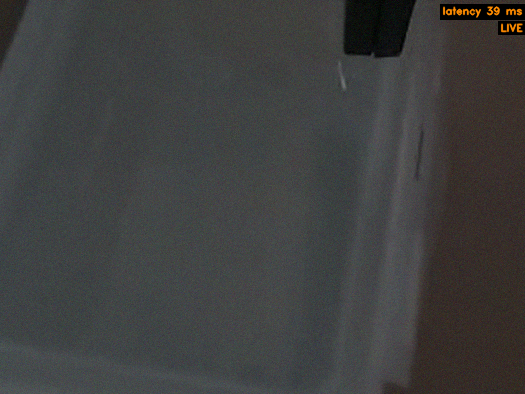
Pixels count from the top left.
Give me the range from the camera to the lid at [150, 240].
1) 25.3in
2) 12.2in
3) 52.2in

2

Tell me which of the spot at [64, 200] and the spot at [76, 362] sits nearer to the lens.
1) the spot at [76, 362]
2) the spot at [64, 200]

1

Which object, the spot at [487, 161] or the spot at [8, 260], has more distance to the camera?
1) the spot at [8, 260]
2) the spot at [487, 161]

2

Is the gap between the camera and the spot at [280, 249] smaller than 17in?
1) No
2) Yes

2

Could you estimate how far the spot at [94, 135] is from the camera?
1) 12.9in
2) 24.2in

1

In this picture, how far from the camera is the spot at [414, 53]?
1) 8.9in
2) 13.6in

1

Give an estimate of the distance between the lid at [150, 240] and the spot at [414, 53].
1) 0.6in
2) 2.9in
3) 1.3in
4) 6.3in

4

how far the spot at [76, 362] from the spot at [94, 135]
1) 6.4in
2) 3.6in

1

